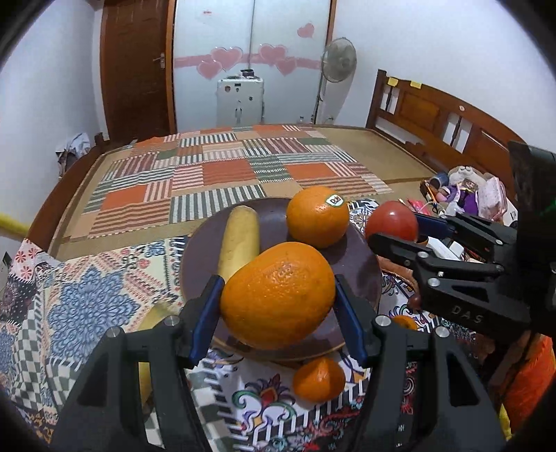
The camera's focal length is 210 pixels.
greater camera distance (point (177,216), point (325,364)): Point (177,216)
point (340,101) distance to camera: 69 in
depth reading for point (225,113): 59 in
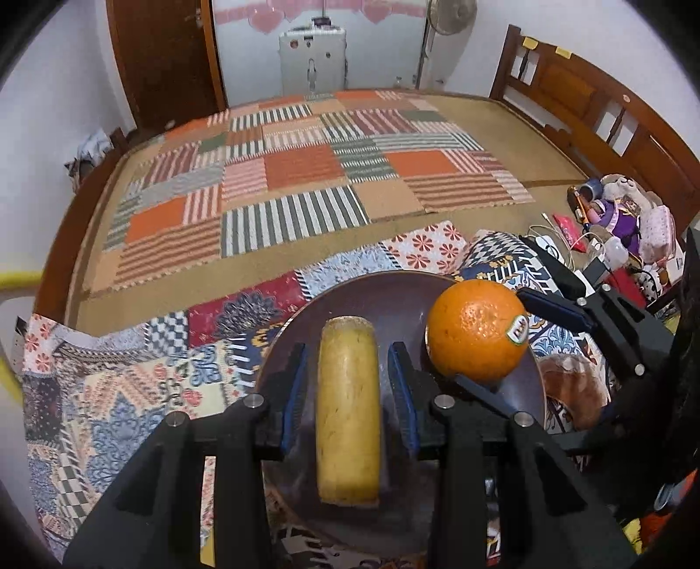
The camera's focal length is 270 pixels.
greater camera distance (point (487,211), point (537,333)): Point (487,211)
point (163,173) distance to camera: 24 in
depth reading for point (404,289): 8 in
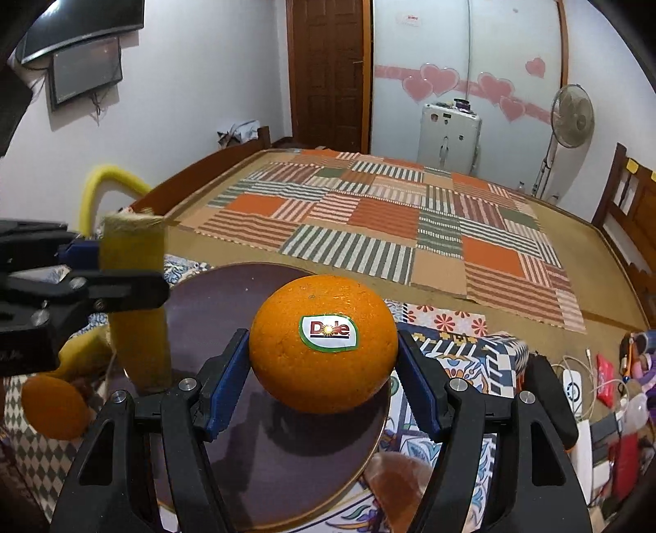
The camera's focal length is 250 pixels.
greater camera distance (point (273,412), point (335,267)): Point (335,267)
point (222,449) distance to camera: 4 in
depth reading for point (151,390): 5 in
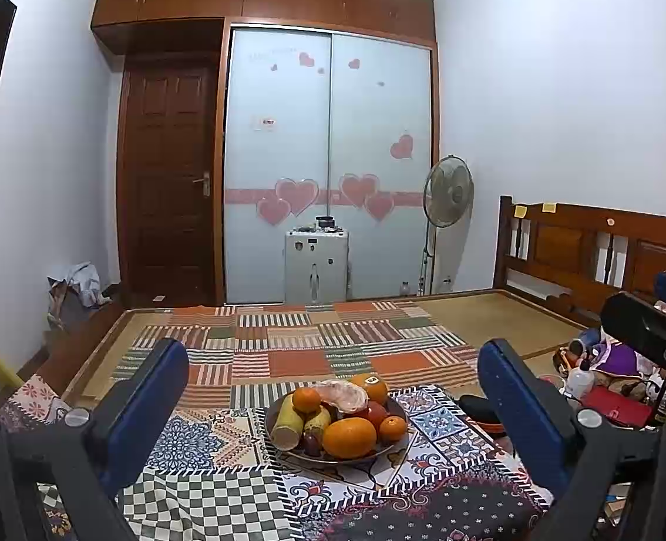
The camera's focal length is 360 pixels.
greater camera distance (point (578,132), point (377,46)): Point (377,46)
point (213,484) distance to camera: 14 in
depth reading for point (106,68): 84 in
